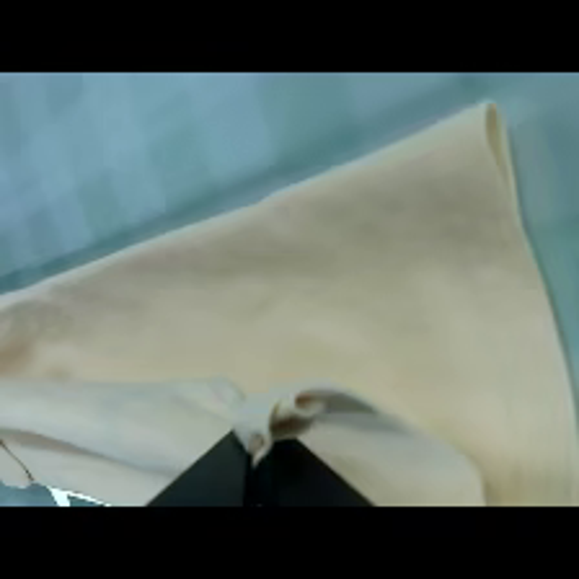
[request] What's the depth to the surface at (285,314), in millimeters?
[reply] The distance between the lens and the surface at (285,314) is 248 mm.
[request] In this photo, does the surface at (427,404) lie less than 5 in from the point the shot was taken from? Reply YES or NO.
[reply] NO.
